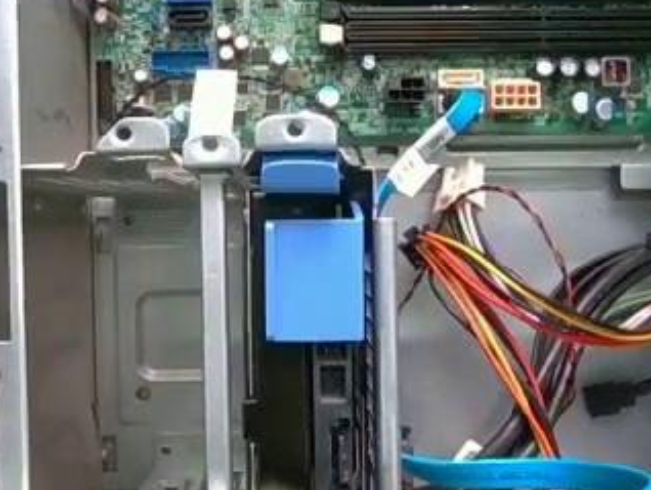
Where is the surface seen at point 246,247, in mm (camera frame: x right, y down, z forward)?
(-18, 0, 180)

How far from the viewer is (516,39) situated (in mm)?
308

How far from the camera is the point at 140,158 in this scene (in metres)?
0.175

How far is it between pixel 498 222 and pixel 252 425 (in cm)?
17.6

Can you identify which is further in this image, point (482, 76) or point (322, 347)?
point (482, 76)

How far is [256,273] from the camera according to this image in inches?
6.89

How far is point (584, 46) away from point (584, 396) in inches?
5.51

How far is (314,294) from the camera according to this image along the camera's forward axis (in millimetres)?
173

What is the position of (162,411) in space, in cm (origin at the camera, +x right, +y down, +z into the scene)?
(-6.6, 6.7, 32.5)

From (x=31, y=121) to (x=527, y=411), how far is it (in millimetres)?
178

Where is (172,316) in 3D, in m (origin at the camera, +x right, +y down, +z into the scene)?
(-0.061, 0.029, 0.325)

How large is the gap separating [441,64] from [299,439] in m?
0.180

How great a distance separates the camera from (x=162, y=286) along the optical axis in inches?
12.79

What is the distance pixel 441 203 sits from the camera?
314 mm

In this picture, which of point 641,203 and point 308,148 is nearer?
point 308,148

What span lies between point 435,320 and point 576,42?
121 mm

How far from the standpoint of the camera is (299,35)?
30.9 centimetres

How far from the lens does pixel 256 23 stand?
0.308 m

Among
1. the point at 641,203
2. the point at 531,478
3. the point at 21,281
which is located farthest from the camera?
the point at 641,203

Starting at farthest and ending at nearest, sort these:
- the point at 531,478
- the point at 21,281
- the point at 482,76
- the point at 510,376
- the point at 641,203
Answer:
the point at 641,203 → the point at 482,76 → the point at 510,376 → the point at 531,478 → the point at 21,281

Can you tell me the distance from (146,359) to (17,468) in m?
0.164

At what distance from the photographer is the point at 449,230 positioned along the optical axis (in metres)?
0.301

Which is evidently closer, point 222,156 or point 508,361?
point 222,156
